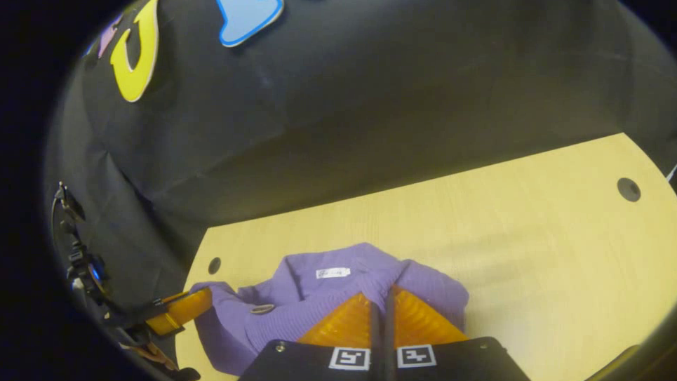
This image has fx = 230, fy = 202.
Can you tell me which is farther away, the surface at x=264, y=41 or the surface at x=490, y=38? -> the surface at x=264, y=41
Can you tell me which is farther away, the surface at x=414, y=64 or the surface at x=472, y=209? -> the surface at x=472, y=209
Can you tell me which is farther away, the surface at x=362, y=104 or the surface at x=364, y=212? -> the surface at x=364, y=212
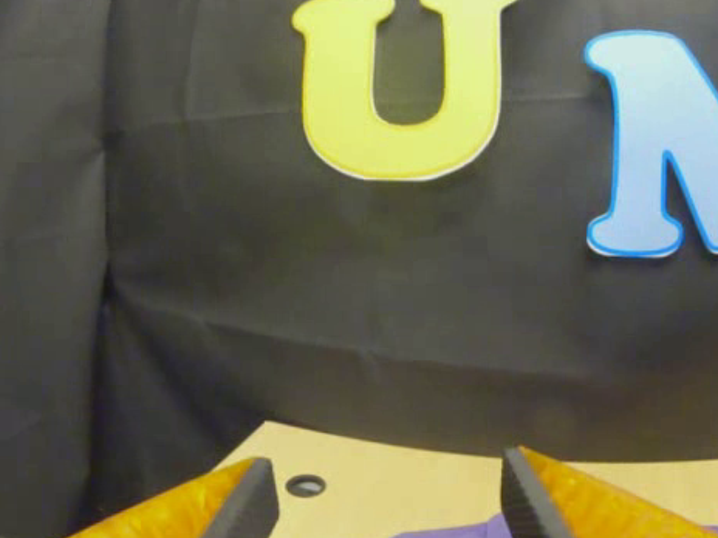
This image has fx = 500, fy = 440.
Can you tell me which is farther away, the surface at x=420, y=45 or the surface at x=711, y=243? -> the surface at x=420, y=45
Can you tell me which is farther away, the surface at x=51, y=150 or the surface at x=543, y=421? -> the surface at x=51, y=150
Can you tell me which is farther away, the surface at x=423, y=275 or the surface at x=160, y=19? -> the surface at x=160, y=19
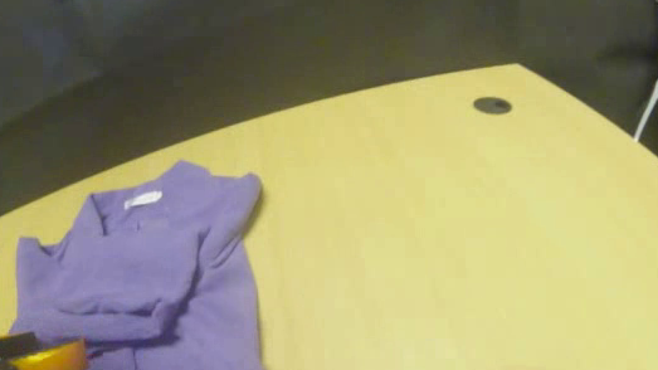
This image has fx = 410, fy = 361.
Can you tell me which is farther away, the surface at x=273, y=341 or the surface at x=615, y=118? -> the surface at x=615, y=118
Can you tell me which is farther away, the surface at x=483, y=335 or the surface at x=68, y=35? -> the surface at x=68, y=35
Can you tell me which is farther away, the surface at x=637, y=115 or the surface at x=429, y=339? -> the surface at x=637, y=115
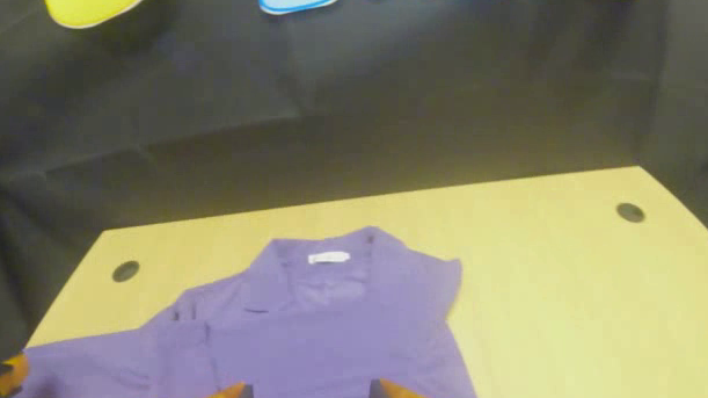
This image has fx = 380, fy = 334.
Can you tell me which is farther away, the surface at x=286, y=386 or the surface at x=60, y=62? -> the surface at x=60, y=62
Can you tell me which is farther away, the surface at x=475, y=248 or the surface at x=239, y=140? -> the surface at x=239, y=140
